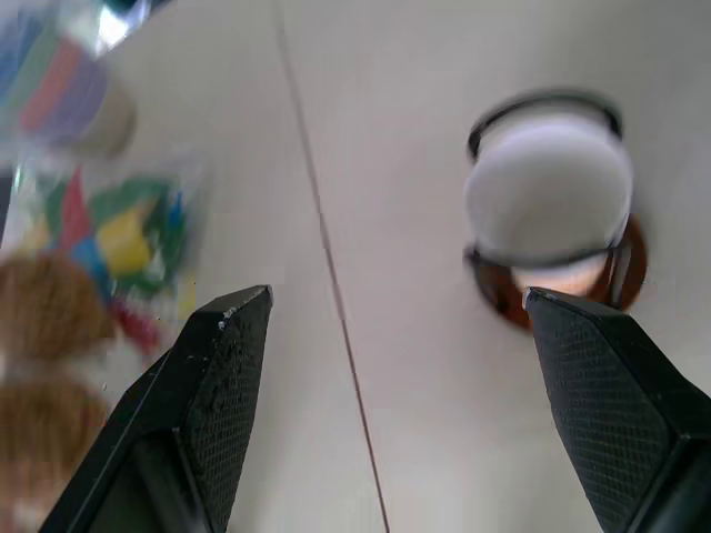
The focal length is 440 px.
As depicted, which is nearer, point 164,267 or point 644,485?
point 644,485

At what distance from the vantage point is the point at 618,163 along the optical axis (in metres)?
0.181

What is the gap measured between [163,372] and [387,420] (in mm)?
258

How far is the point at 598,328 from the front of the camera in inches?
2.86

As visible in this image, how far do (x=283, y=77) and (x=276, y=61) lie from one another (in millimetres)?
27

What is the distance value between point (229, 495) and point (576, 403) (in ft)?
0.207

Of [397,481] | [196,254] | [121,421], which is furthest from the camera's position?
[196,254]

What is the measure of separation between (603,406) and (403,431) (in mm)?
238

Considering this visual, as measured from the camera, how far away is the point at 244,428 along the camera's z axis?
78 mm

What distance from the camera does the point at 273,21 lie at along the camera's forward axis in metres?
0.465

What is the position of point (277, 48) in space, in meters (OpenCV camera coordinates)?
(-0.081, -0.228, 0.451)

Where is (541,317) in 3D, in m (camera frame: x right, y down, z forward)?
(0.041, 0.011, 0.096)

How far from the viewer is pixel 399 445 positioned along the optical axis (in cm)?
29.1

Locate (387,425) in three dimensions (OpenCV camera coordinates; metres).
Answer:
(0.022, 0.108, 0.299)

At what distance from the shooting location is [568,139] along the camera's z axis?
0.188 meters

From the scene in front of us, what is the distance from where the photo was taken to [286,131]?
16.15 inches

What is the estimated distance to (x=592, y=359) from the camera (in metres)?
0.074

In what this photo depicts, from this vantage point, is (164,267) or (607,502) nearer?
(607,502)

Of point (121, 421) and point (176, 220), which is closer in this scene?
point (121, 421)

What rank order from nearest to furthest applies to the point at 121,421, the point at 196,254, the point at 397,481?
1. the point at 121,421
2. the point at 397,481
3. the point at 196,254

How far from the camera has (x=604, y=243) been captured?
18.7 centimetres

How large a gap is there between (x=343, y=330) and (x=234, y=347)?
0.258 meters

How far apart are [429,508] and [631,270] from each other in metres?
0.189
